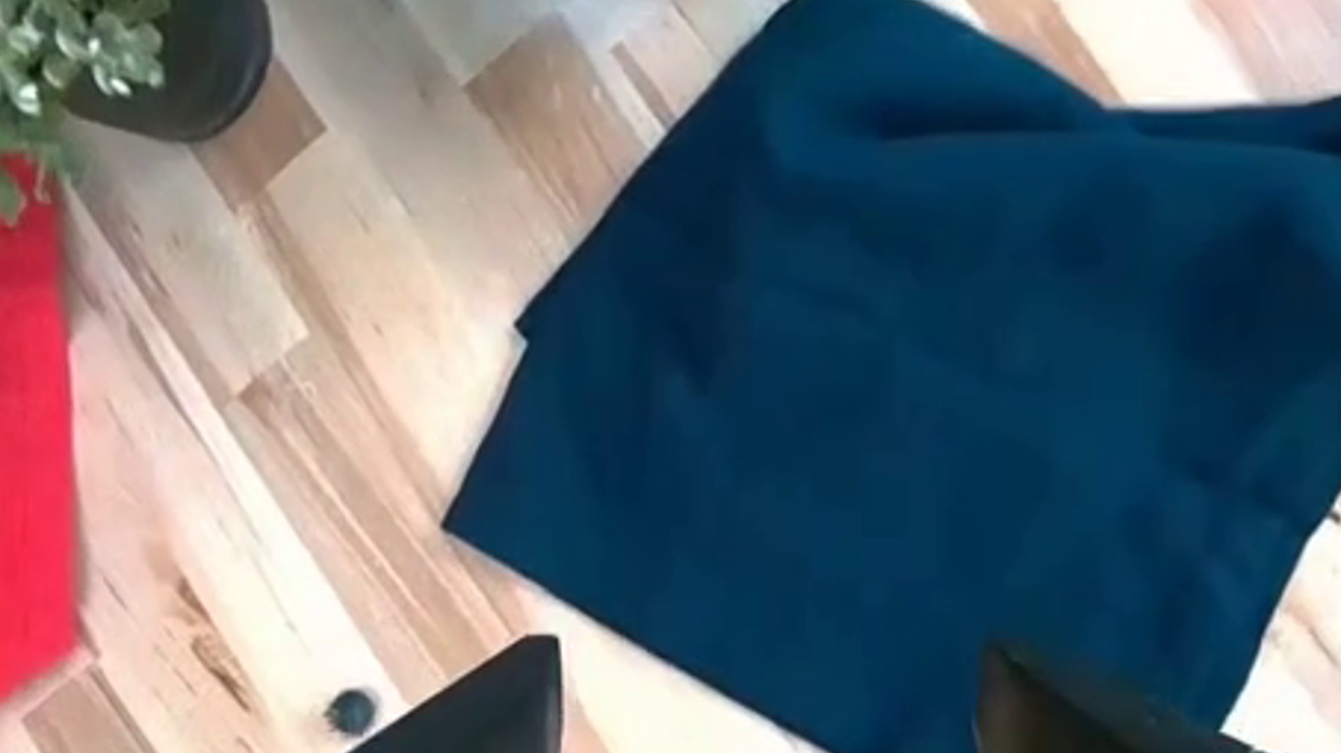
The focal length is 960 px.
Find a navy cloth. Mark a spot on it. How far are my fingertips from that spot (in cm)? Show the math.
Where the fingertips would meet: pixel (783, 675), depth ≈ 10.9 cm
Navy cloth: pixel (982, 335), depth ≈ 26.4 cm
Ahead = object depth − fingertip depth = 26.4 − 10.9 = 15.5 cm
Right of the fingertips ≈ 7.0 cm
Down from the fingertips ≈ -6.7 cm
Total distance = √(ahead² + right² + down²) = √(15.5² + 7.0² + (-6.7)²) = 18.3 cm
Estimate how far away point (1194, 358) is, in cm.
25.6
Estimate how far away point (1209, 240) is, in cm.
24.1
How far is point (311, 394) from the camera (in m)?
0.318
